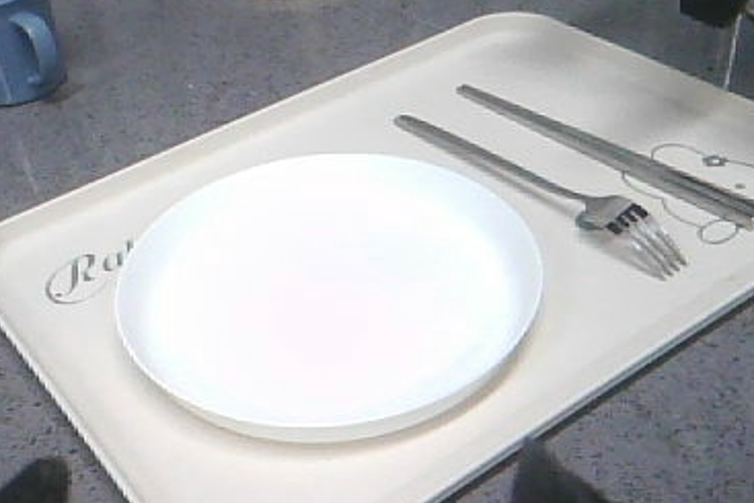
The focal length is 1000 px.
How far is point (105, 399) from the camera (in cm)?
41.8
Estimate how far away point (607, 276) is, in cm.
44.5
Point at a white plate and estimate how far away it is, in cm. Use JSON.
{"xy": [317, 296], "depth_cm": 44.9}
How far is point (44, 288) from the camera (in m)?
0.48
